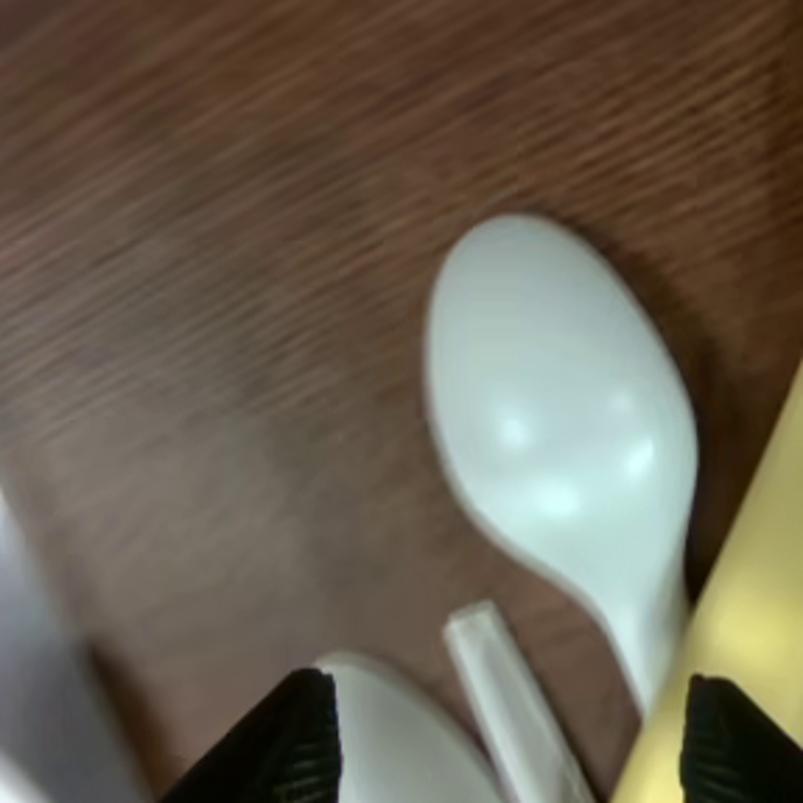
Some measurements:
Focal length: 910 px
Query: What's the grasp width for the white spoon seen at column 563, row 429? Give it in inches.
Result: 1.3 in
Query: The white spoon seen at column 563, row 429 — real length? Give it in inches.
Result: 2.1 in
